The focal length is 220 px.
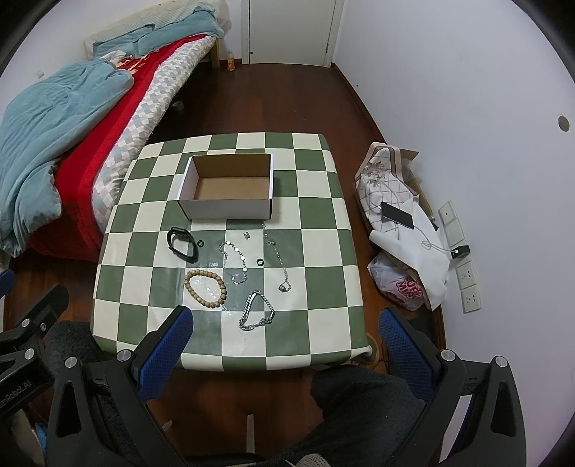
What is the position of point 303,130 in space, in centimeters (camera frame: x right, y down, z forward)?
(10.7, -71.6, 126.5)

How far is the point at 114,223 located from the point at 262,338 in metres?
0.440

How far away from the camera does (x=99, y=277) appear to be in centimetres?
36.3

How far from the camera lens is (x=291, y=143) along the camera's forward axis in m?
0.560

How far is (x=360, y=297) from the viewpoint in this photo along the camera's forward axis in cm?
40.5

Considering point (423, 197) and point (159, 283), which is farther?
point (423, 197)

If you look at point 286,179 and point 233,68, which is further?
point 233,68

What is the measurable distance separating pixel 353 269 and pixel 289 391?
1.864ft

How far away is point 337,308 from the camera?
389mm

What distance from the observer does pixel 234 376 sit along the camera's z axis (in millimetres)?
689

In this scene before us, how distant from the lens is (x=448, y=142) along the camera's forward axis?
0.666 meters

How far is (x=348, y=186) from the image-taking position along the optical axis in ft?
3.599

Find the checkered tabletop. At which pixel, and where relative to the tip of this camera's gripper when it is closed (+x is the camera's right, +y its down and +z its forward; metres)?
(325, 287), offset (0.073, 0.045, 0.275)

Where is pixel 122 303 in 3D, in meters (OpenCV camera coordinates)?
(-0.335, 0.121, 0.350)

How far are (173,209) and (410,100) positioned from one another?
1191 mm

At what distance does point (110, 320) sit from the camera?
33.1 centimetres

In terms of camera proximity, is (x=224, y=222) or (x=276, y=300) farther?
(x=224, y=222)

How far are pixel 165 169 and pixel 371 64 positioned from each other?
5.077ft
